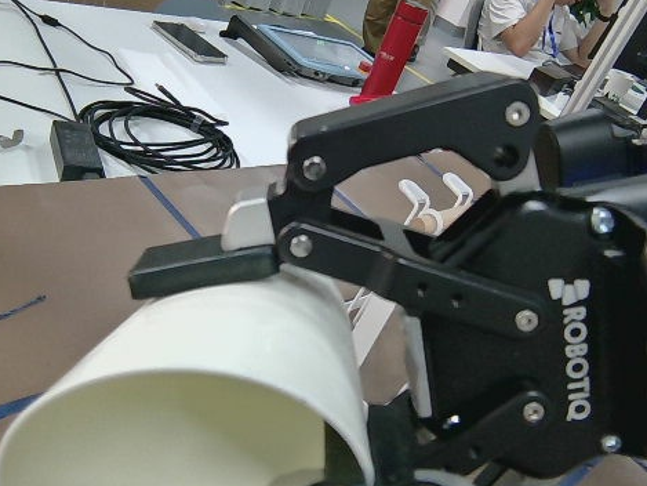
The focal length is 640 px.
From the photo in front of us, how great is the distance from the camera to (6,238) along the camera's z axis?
1.727 feet

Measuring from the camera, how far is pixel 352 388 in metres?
0.14

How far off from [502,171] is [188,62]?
1.11 meters

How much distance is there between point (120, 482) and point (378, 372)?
413 millimetres

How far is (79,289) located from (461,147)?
16.97 inches

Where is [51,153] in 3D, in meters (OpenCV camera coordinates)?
(-0.336, -0.110, 0.785)

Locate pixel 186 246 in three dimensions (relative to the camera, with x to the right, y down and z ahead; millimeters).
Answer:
(-35, 1, 165)

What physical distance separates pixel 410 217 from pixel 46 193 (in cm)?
34.0

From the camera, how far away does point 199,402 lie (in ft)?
0.60

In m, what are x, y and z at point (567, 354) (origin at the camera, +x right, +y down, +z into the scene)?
(0.063, 0.028, 0.166)

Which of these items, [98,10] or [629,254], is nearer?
[629,254]

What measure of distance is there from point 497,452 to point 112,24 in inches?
48.26

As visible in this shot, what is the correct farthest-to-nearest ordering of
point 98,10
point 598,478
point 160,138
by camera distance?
point 98,10 > point 160,138 > point 598,478

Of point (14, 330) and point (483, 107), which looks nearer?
point (483, 107)

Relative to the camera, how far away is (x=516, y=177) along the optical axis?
158 mm

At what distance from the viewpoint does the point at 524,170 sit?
0.514 ft

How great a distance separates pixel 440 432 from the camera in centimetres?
17.1

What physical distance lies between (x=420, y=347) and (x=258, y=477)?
0.209ft

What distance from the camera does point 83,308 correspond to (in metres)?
0.50

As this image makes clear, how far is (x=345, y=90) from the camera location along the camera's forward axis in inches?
54.42

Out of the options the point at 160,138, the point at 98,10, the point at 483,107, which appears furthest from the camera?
the point at 98,10

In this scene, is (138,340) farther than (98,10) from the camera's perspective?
No

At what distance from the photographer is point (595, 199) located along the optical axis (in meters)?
0.16
